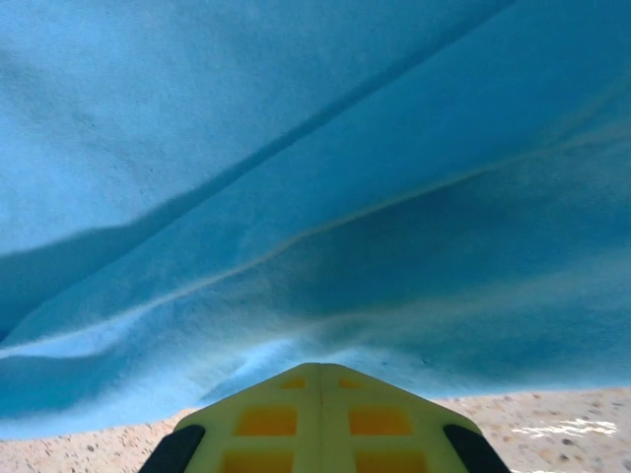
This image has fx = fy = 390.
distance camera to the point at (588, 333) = 0.088m
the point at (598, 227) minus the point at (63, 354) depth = -0.059m
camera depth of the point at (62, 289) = 0.138m
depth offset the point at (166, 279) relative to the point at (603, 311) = 0.028m
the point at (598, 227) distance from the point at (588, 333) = 0.025m
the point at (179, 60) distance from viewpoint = 0.098m
